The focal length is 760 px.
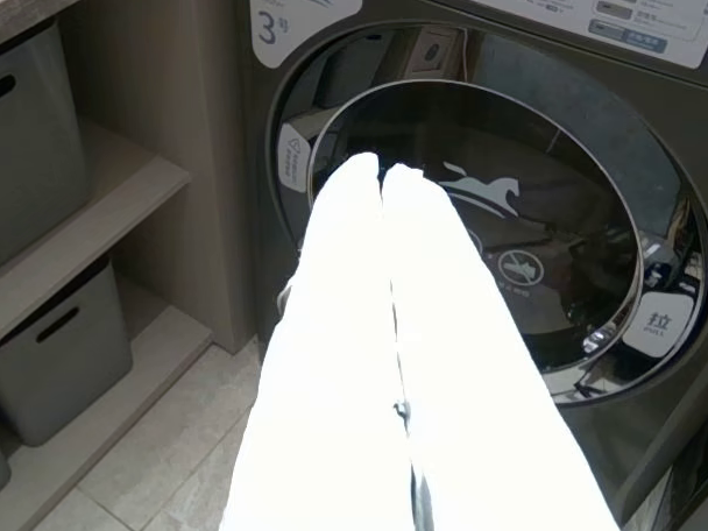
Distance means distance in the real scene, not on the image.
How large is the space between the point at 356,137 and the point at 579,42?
30.5 centimetres

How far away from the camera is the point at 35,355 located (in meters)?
1.11

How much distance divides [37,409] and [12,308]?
0.28 m

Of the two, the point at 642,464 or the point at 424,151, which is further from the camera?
the point at 642,464

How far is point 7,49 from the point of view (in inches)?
32.11

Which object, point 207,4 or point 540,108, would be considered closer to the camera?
point 540,108

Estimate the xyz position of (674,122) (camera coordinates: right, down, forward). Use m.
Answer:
(0.277, -0.125, 0.675)

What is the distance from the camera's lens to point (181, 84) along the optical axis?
1013 mm

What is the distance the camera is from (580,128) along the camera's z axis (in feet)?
2.41

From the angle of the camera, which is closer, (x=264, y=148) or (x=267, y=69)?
(x=267, y=69)

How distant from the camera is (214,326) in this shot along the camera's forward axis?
1.43m

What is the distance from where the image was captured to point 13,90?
0.85 metres

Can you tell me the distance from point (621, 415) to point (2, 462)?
2.992 ft

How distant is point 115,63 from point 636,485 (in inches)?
36.81

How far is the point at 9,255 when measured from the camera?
0.99 m

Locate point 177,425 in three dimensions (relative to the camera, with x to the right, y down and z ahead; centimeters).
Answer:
(-31.3, 28.1, 133.9)

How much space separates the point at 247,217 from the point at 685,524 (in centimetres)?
75.7

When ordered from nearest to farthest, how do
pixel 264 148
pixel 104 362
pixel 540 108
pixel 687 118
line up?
1. pixel 687 118
2. pixel 540 108
3. pixel 264 148
4. pixel 104 362

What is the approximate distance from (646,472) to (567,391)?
0.18 m

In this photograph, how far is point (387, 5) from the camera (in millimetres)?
742

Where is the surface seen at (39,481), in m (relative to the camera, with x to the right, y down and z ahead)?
(-0.513, 0.350, 1.221)

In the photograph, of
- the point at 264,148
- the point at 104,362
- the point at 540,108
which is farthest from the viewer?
the point at 104,362

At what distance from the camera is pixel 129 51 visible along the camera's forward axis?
40.45 inches
